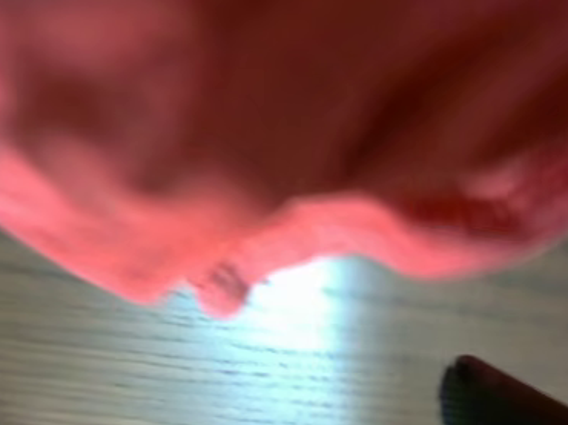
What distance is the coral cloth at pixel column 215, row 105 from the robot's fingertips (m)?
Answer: around 0.077 m
